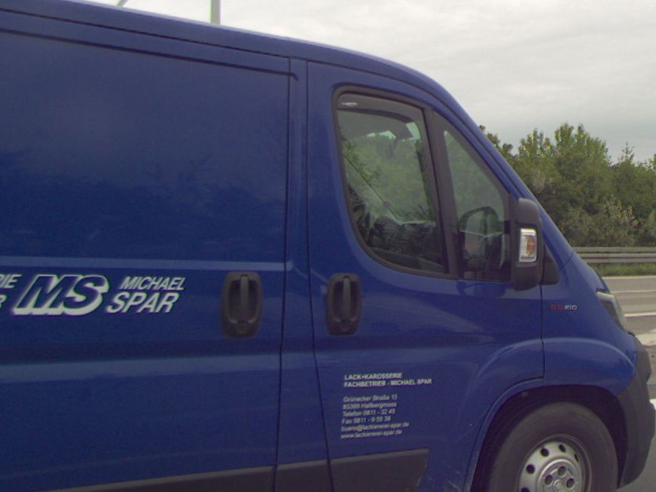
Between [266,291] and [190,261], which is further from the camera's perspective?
[266,291]

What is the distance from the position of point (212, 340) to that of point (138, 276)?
331 mm

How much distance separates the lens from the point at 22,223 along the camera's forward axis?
7.75 feet

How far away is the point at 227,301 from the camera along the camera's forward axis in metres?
2.86

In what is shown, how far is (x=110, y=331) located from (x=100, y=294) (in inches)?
4.9

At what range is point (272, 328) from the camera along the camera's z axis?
2.96 meters

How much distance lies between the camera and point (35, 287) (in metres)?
2.42

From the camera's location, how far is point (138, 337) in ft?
8.63

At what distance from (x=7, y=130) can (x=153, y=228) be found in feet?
1.73

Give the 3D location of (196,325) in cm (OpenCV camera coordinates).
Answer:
(-43, 26, 273)

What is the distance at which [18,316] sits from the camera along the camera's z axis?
2518mm

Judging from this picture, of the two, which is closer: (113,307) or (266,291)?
(113,307)

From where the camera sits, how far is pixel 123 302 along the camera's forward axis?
8.74ft

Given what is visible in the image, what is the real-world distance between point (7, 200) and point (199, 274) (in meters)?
0.69

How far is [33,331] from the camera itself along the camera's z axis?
252 centimetres

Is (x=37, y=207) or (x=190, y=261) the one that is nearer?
(x=37, y=207)

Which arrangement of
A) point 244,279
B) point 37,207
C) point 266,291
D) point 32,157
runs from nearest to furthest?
point 37,207 < point 32,157 < point 244,279 < point 266,291

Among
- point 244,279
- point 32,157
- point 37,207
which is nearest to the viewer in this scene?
point 37,207

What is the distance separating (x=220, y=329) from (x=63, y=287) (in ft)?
1.68

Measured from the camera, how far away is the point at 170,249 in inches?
110

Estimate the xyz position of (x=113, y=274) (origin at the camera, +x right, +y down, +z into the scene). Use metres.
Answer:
(-0.67, 0.09, 2.63)

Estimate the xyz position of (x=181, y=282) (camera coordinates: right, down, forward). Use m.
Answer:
(-0.49, 0.12, 2.76)

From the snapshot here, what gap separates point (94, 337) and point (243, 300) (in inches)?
20.8
